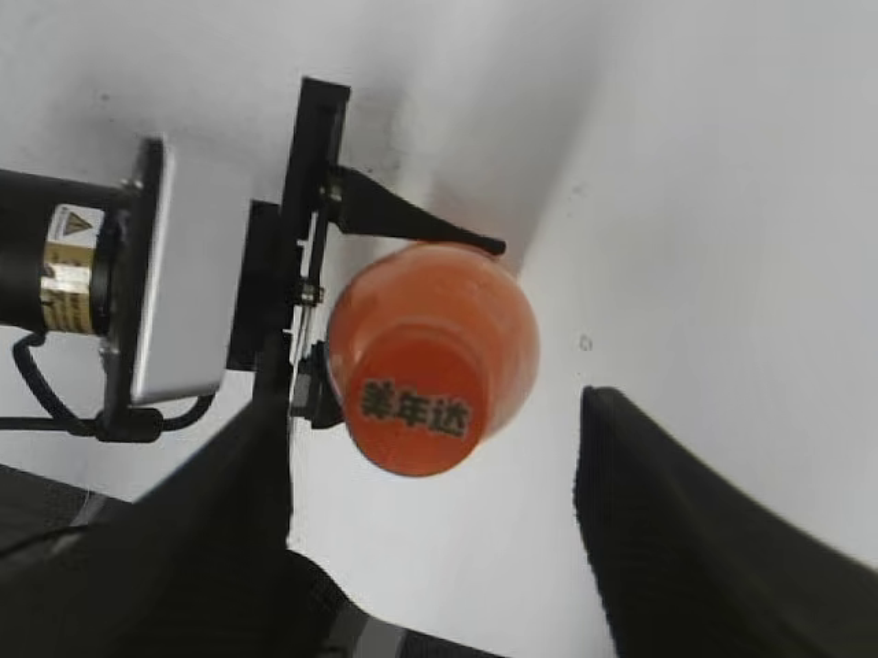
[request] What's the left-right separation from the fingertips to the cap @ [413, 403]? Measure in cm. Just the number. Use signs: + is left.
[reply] 0.4
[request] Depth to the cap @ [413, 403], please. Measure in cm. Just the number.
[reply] 12.2
